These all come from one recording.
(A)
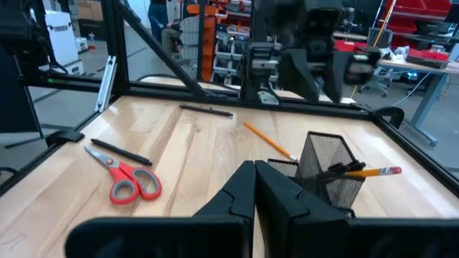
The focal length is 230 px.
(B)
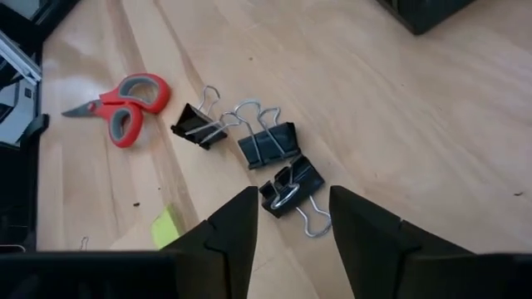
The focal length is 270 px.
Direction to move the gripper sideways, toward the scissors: left.
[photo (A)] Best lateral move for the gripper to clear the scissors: right.
